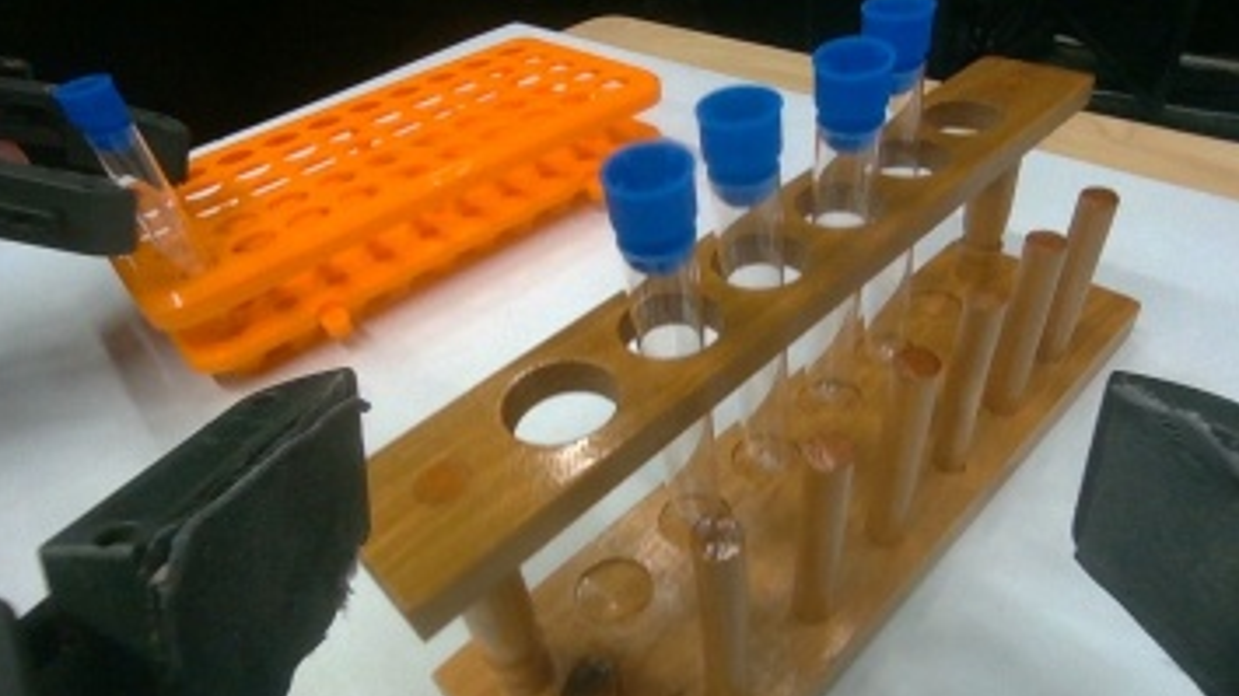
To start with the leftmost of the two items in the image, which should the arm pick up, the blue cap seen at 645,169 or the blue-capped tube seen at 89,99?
the blue-capped tube
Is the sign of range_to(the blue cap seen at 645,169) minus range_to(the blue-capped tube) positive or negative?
negative
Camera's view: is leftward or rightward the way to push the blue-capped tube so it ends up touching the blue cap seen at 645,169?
rightward
